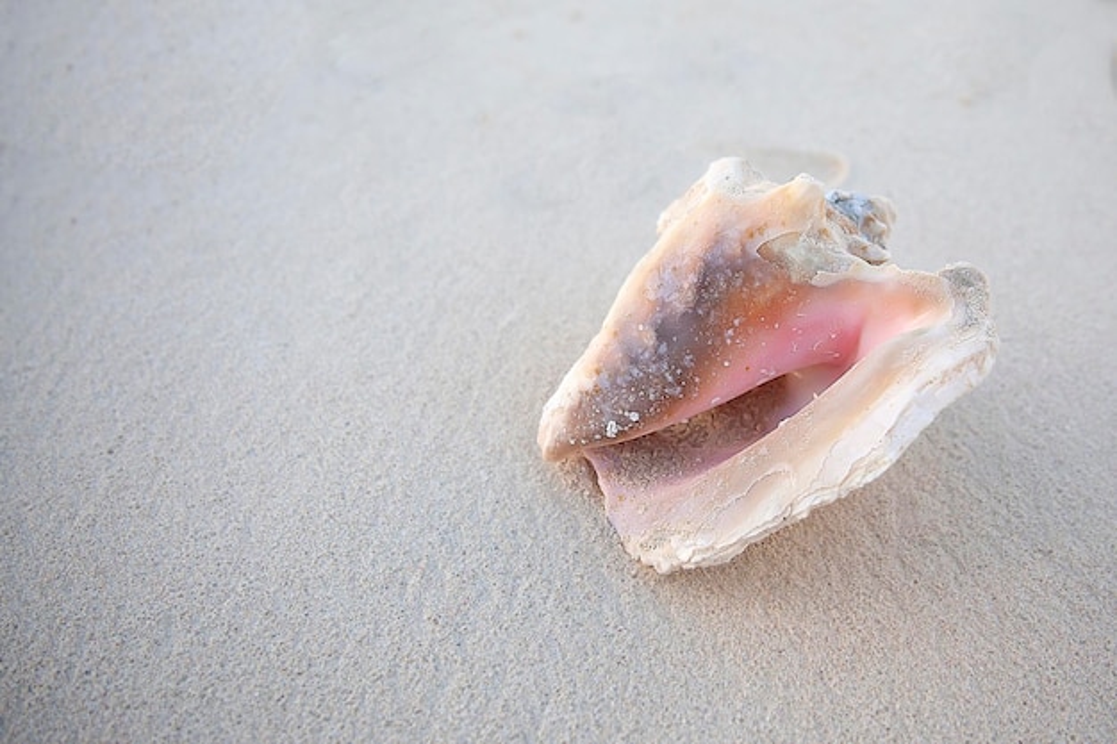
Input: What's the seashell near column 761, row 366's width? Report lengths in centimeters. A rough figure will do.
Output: 16
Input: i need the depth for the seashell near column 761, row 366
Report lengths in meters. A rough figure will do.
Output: 0.51
